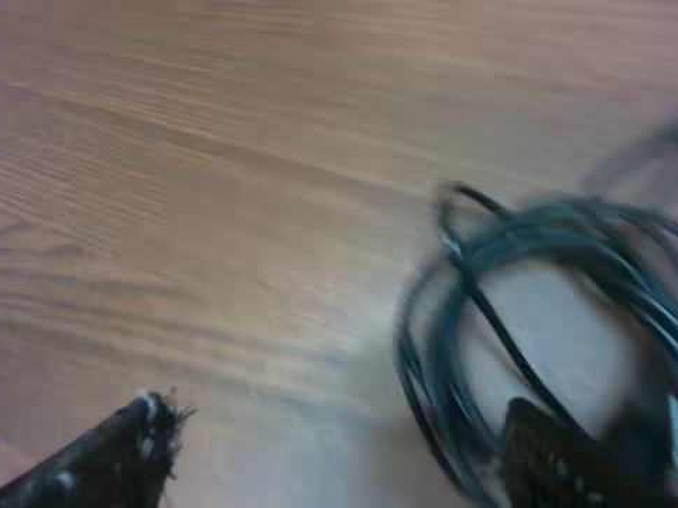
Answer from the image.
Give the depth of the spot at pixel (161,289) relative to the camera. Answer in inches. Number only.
10.6

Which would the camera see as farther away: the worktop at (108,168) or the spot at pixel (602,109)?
worktop at (108,168)

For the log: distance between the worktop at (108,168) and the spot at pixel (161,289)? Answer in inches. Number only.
3.8

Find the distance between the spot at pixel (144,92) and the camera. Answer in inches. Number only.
12.2

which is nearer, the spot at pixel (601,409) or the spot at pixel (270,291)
spot at pixel (601,409)

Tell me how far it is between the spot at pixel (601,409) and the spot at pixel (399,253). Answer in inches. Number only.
4.7

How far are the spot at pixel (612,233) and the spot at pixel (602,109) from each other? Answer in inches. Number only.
2.8

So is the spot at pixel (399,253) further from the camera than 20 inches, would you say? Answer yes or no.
no

